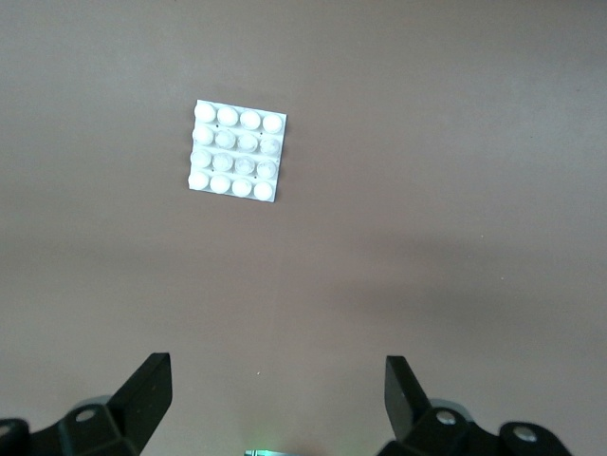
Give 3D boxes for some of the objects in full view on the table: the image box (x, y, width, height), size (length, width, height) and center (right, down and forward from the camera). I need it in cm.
white pill blister pack: [188, 100, 98, 101]; [12.7, 12.6, 1.7]; [-9.6, -10.9, 53.0] cm

